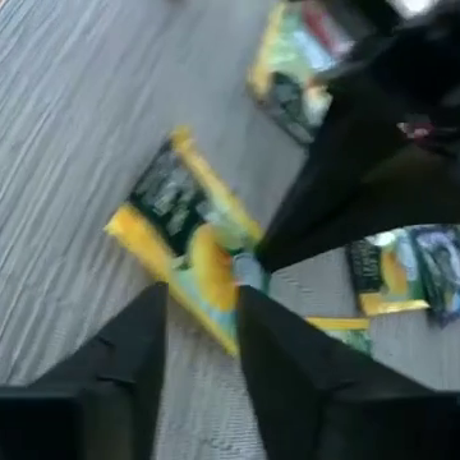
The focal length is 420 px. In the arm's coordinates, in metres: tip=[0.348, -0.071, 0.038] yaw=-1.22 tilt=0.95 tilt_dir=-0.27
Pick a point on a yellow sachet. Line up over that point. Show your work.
Yellow sachet: at (188, 237)
Where the gripper would land: (144, 321)
Offset right in the picture ≈ 0.013 m
Offset up in the picture ≈ 0.029 m
Picture right, in the arm's axes = (cos(yaw), sin(yaw)) = (cos(-1.22), sin(-1.22)) = (0.344, -0.939)
Picture up, in the arm's axes = (-sin(yaw), cos(yaw)) = (0.939, 0.344)
Move = offset right * picture right + offset up * picture up = 0.013 * (0.344, -0.939) + 0.029 * (0.939, 0.344) = (0.032, -0.002) m
Target = tip + move = (0.348, -0.071) + (0.032, -0.002) = (0.380, -0.073) m
Distance to move = sqrt(0.032^2 + (-0.002)^2) = 0.032 m
Lined up before moving (within 0.02 m)? 0.032 >= 0.02, so no
